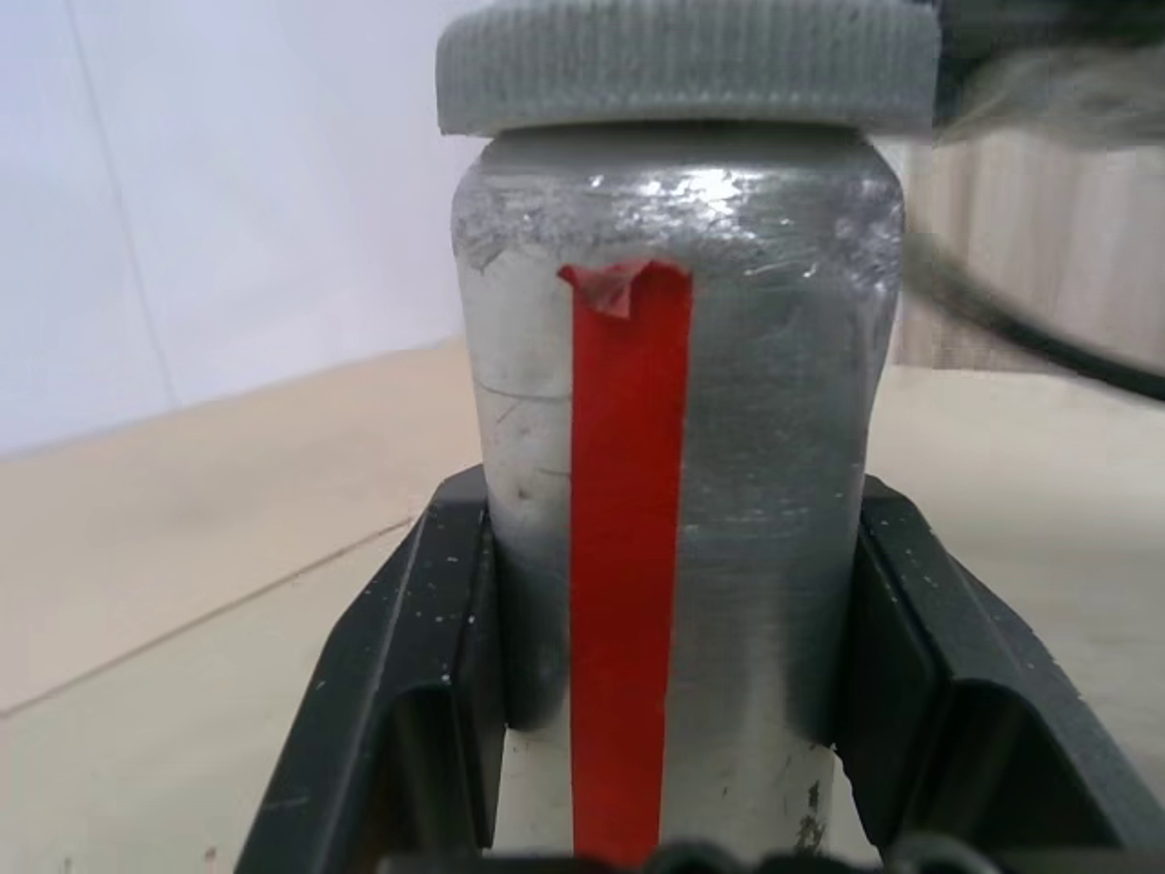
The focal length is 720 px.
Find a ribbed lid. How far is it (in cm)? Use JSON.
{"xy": [688, 62], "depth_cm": 5.5}
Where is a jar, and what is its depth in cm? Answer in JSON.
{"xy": [674, 508], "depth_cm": 6.2}
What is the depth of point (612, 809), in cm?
7.4
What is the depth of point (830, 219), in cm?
5.9
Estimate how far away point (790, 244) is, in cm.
5.8
